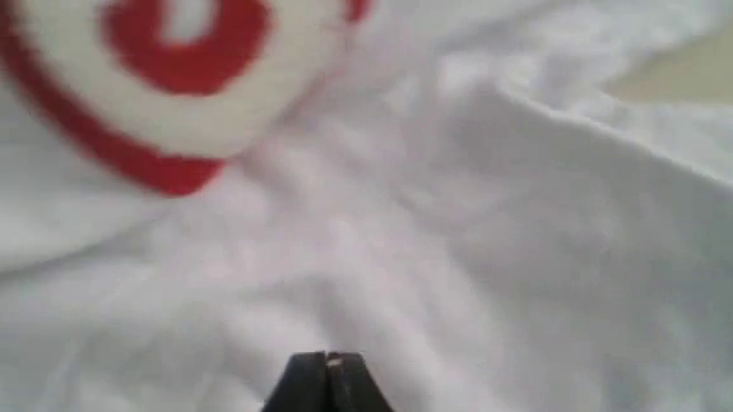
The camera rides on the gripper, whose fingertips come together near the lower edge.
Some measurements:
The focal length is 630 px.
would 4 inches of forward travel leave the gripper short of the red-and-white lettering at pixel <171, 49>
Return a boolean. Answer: False
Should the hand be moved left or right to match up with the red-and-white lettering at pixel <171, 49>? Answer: Left.
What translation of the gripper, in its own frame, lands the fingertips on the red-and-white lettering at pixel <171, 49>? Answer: Left: 1.8 inches; up: 2.3 inches; forward: 3.4 inches.
